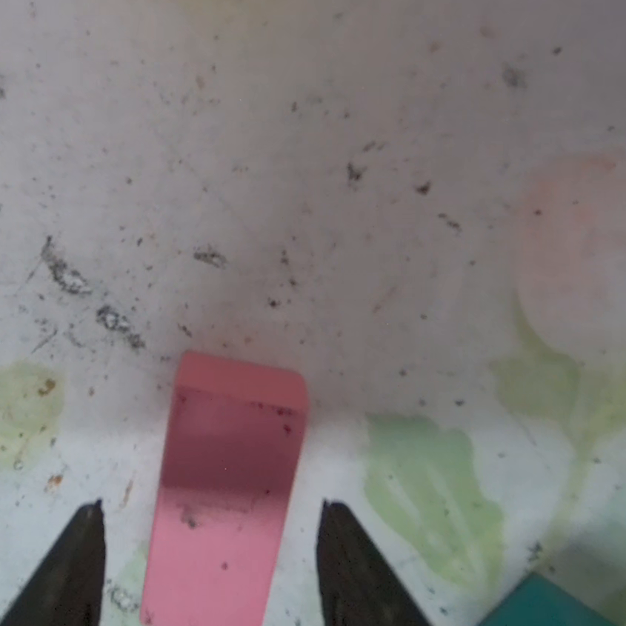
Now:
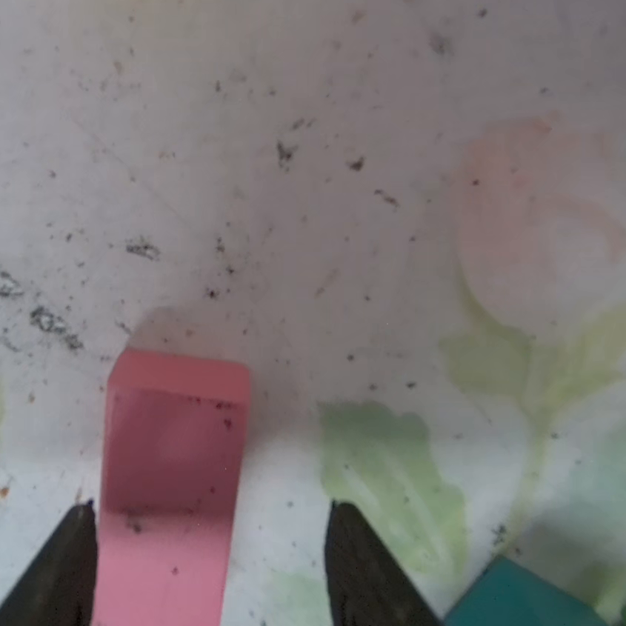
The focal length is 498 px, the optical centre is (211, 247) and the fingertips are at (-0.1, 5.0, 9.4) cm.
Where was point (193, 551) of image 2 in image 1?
[243, 549]
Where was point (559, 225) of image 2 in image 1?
[616, 258]
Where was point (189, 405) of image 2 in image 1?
[248, 409]
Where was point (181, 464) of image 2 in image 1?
[237, 464]
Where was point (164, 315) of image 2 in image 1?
[225, 321]
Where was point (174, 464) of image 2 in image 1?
[230, 465]
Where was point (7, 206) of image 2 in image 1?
[82, 208]
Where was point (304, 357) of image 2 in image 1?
[358, 369]
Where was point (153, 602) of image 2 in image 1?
[201, 595]
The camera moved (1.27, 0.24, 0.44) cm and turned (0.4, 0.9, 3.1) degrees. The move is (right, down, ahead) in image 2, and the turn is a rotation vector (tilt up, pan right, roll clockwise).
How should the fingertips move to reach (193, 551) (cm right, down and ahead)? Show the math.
Match in image 1: (243, 549)
Lens distortion: small
Corrected for the turn = (243, 549) rotated by (-0.4, -0.9, -3.1) degrees = (252, 551)
Disparity in x = 252 - 193 = 59 px
Pixels from centre = 252 - 211 = 41 px
Depth = (focal length * move right - pixels from centre * move ahead) / disparity = (498 * 1.27 - 41 * 0.44) / 59 = (632.46 - 18.04) / 59 = 614.42 / 59 = 10.4 cm
Right of the camera: about -0.4 cm
Down from the camera: about 5.9 cm
Offset = (right, down, depth) - fingertips = (-0.4, 5.9, 10.4) - (-0.1, 5.0, 9.4) = (-0.3, 0.9, 1.0) cm
Between the fingers? maybe
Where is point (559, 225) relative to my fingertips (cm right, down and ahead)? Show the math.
Match in image 1: (616, 258)
Lens distortion: small
Corrected for the turn = (616, 258) rotated by (-0.4, -0.9, -3.1) degrees = (603, 240)
Disparity in x = 603 - 559 = 44 px
Pixels from centre = 603 - 211 = 392 px
Depth = (focal length * move right - pixels from centre * move ahead) / disparity = (498 * 1.27 - 392 * 0.44) / 44 = (632.46 - 172.48) / 44 = 459.98 / 44 = 10.5 cm
Right of the camera = (x - centre x) * depth / focal length = (559 - 211) * 10.5 / 498 = 7.3 cm
Down from the camera = (y - centre y) * depth / focal length = (225 - 247) * 10.5 / 498 = -0.5 cm
Offset = (right, down, depth) - fingertips = (7.3, -0.5, 10.5) - (-0.1, 5.0, 9.4) = (7.4, -5.5, 1.1) cm
Between the fingers? no
